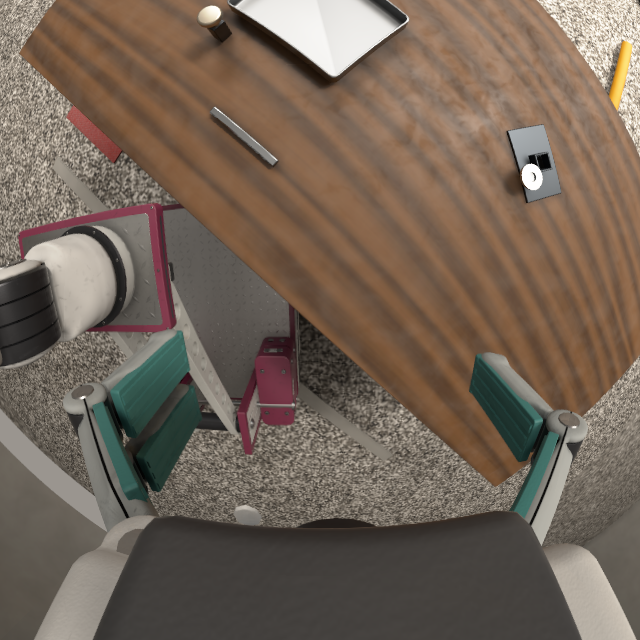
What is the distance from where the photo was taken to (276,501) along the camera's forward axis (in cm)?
187.9

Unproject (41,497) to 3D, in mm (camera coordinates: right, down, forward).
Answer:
(-2643, 1685, 1960)

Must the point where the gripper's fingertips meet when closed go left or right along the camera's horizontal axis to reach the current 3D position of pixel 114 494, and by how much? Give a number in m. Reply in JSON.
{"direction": "left", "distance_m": 0.045}

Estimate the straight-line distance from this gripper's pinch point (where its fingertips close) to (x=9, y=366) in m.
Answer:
0.380

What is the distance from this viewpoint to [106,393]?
0.081m

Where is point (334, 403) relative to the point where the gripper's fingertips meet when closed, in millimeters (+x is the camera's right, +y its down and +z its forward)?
(67, 389, 1446)

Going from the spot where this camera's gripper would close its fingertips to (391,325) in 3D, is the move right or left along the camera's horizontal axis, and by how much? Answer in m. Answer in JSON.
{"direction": "right", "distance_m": 0.108}

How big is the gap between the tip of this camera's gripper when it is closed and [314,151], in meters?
0.384

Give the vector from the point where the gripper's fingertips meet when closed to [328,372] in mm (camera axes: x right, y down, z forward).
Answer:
(35, 222, 1381)

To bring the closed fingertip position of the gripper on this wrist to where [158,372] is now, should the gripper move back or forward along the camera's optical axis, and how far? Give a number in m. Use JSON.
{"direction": "back", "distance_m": 0.026}

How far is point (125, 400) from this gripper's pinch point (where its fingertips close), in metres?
0.079

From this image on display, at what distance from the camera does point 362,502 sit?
187.1 cm

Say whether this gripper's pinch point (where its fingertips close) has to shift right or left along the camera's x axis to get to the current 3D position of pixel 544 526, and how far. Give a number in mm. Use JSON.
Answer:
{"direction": "right", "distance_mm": 46}

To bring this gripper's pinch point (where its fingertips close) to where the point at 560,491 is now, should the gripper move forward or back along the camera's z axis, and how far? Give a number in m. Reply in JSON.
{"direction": "back", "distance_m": 0.070}

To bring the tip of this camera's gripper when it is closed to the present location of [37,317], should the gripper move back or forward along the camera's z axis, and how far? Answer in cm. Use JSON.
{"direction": "forward", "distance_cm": 14.0}

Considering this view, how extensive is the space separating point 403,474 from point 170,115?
199.3cm

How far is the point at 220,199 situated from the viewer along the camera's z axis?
0.439 meters

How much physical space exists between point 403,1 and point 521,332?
590 millimetres

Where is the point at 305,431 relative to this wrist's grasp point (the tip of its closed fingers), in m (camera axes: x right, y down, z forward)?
(-0.081, 0.562, 1.516)

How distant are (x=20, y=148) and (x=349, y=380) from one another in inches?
87.68
